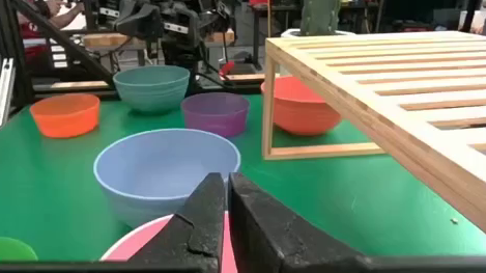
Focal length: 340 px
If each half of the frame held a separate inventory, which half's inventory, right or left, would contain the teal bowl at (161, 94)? left
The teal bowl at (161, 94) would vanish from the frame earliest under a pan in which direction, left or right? right
